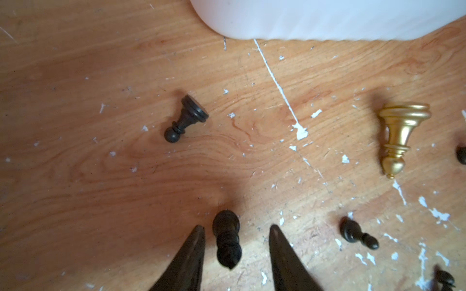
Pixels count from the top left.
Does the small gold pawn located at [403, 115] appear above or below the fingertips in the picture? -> above
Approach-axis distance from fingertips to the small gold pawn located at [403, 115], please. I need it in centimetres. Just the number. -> 5.4
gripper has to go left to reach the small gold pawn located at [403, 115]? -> no
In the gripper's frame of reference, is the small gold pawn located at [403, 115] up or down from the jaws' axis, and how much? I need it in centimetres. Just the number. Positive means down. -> -4.9
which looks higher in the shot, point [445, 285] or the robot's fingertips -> the robot's fingertips
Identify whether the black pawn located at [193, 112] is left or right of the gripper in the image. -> left
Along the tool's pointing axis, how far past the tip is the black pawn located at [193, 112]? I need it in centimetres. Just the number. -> 3.9
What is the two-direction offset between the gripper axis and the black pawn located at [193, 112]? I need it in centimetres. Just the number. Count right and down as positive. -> -2.7, -5.6
